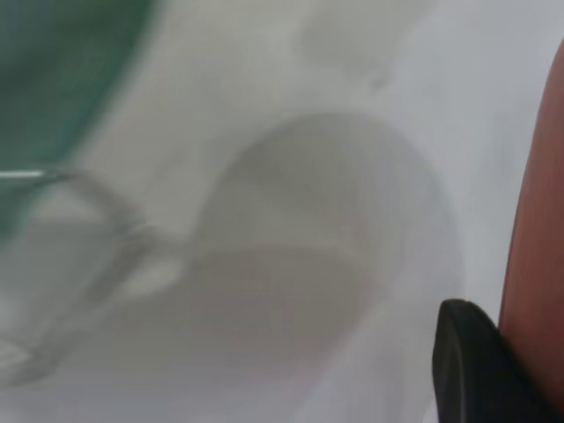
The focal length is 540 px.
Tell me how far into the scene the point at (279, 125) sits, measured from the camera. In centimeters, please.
29.5 centimeters
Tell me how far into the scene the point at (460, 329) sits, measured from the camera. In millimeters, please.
111 millimeters
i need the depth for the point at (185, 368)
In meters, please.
0.270 meters
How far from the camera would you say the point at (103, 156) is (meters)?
0.259 meters
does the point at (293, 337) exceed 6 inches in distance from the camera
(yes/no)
yes
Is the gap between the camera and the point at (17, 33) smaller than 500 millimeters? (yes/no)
yes
